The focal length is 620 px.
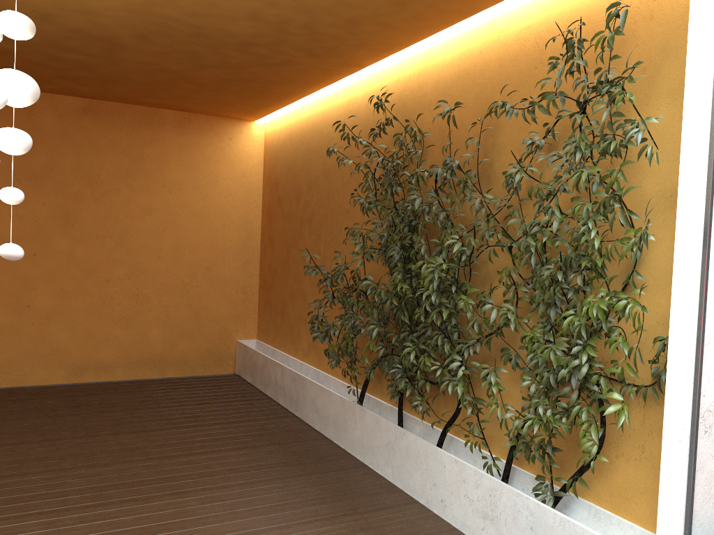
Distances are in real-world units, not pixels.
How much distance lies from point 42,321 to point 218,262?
1932 mm

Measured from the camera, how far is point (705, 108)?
2.27m

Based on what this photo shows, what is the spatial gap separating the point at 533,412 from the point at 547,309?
24.0 inches

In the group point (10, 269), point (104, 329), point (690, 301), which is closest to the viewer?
point (690, 301)

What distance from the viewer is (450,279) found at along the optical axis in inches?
138

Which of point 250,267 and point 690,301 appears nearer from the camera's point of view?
point 690,301

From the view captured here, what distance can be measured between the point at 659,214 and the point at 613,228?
0.24 m

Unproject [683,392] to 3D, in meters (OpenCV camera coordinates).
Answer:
(1.23, 0.47, 2.33)

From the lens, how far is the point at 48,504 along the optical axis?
3597mm

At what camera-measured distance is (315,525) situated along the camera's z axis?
3480 mm

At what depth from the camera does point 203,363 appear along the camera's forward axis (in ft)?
23.6

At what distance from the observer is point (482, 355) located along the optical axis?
3743 mm

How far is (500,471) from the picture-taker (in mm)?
3548

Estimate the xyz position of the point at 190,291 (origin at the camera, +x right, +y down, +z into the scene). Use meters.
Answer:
(-1.90, 0.27, 7.07)

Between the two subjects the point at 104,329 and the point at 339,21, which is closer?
the point at 339,21

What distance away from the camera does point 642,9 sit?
111 inches

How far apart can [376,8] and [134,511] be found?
3.25 meters

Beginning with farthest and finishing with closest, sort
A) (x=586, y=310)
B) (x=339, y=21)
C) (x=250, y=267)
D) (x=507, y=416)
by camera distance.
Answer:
1. (x=250, y=267)
2. (x=339, y=21)
3. (x=507, y=416)
4. (x=586, y=310)

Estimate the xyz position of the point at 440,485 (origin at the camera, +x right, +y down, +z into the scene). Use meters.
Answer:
(0.50, 1.30, 3.68)

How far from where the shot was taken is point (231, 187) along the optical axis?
7224 millimetres

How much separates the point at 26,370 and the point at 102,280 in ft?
3.85

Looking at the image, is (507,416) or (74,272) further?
(74,272)

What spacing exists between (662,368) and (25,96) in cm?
272
